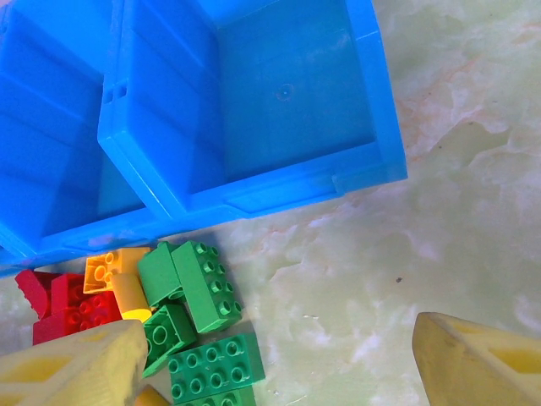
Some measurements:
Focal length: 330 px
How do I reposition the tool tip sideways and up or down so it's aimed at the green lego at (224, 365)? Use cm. left by 3.4 cm, then down by 11.7 cm
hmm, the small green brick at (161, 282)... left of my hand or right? left
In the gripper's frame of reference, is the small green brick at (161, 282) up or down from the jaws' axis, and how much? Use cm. down by 8.4 cm
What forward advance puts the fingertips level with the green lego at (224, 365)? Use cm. approx. 8.4 cm
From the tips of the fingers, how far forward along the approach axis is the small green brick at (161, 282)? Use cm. approx. 12.8 cm
